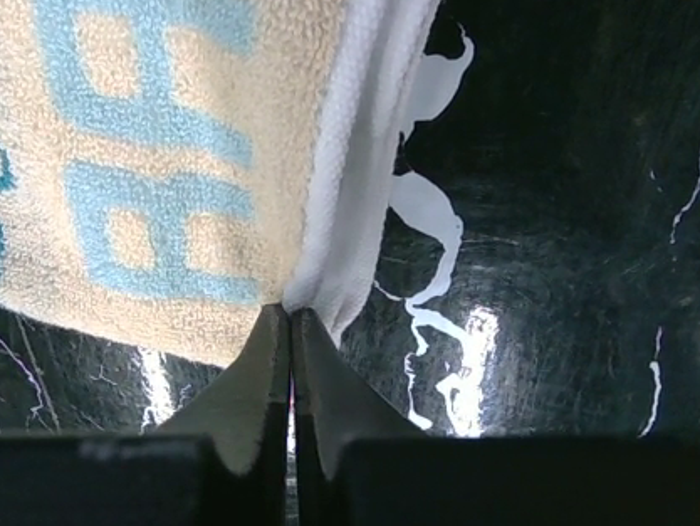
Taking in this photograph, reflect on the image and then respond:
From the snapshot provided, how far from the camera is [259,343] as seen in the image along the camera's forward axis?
12.0 cm

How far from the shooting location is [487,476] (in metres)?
0.03

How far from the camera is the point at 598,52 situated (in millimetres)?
116

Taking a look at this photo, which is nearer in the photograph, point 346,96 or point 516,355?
point 346,96

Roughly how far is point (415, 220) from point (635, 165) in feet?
0.15

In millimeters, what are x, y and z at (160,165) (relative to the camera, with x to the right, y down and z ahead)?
(-38, -19, 128)

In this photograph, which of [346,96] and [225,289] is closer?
[346,96]

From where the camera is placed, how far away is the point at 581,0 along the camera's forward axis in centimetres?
11.2

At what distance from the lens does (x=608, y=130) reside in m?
0.12

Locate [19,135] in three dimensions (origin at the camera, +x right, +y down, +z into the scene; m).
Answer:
(-0.069, -0.027, 0.131)

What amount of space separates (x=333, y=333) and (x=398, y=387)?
0.03m

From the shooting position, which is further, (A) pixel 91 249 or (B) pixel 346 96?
(A) pixel 91 249

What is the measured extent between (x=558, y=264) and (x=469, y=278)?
0.063ft

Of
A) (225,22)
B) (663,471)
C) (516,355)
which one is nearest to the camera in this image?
(663,471)

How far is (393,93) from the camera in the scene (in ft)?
0.38

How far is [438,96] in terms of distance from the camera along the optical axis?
0.13 metres

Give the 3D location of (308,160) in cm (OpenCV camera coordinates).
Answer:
(-0.8, -1.8, 11.7)

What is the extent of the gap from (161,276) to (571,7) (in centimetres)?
9.8

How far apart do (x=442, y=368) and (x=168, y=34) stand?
0.344 feet

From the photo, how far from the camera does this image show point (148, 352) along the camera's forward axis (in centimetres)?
19.6

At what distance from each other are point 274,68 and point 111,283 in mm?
72

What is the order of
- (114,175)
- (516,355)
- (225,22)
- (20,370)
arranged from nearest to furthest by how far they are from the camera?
(225,22) < (114,175) < (516,355) < (20,370)

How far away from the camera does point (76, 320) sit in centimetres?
16.1
